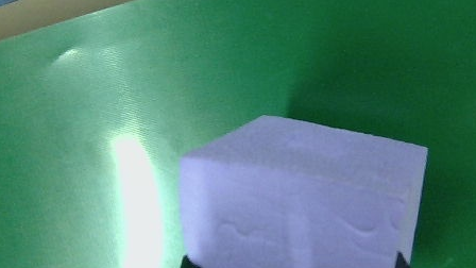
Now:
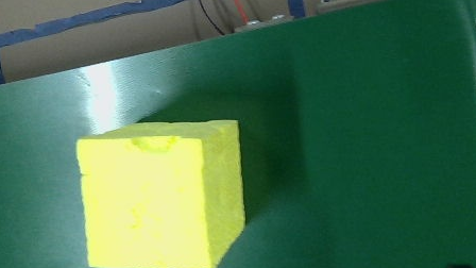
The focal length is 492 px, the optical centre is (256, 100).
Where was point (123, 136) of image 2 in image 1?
moved
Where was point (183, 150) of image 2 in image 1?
moved
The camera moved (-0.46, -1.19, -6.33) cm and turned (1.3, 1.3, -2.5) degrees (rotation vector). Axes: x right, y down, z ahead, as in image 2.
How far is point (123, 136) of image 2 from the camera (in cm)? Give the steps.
Same point in image 1: it moved, so can't triangulate
Depth ≈ 22.2 cm
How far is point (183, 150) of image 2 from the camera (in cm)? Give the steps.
Same point in image 1: it moved, so can't triangulate
Depth ≈ 20.8 cm
